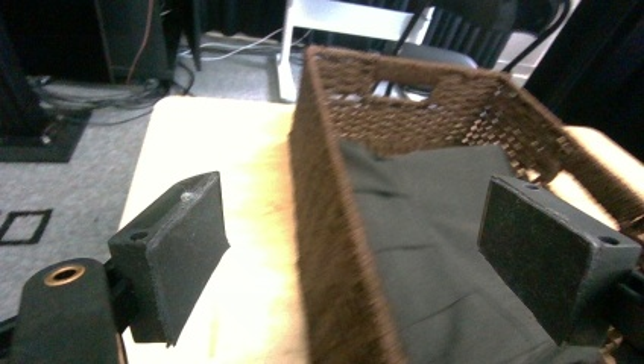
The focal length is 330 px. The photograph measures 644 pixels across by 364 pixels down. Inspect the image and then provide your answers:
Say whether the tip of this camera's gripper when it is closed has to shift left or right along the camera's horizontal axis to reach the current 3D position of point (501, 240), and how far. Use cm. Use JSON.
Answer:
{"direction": "right", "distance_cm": 4.0}

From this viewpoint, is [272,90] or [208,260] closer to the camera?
[208,260]

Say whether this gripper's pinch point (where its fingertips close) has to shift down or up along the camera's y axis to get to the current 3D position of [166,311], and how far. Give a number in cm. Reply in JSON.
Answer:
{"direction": "down", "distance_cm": 2.0}

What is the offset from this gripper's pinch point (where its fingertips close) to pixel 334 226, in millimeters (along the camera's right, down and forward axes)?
(-2, 21, 95)

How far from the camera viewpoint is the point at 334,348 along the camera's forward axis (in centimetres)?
19.2

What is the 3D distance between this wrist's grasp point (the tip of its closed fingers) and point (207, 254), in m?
0.049

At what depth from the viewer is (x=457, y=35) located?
217.8 cm

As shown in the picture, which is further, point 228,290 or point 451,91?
point 451,91

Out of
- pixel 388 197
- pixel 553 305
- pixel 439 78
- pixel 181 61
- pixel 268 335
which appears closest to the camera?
pixel 553 305

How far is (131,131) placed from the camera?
127.0cm

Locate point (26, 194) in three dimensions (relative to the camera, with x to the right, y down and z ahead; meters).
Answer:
(-0.893, 0.038, 0.988)

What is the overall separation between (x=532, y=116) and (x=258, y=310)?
351 millimetres

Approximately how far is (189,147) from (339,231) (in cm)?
25.5

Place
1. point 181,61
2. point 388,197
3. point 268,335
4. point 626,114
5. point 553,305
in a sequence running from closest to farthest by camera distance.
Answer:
point 553,305
point 268,335
point 388,197
point 626,114
point 181,61

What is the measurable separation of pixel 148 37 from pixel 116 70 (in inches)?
7.77

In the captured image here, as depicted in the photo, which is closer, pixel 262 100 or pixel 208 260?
pixel 208 260

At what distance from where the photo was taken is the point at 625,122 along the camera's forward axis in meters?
1.361

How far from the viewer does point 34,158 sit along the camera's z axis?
1074 mm

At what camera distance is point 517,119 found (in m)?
0.387

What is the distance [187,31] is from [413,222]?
1638 millimetres

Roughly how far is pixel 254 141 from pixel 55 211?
0.905 metres

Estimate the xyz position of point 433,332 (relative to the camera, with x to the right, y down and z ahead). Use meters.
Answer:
(0.072, 0.097, 0.212)

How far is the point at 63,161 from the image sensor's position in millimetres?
1096

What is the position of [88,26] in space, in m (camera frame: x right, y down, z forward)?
(-0.830, -0.555, 1.163)

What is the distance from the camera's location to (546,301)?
75 mm

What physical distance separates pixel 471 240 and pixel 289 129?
267 millimetres

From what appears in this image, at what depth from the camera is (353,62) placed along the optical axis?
36.9 cm
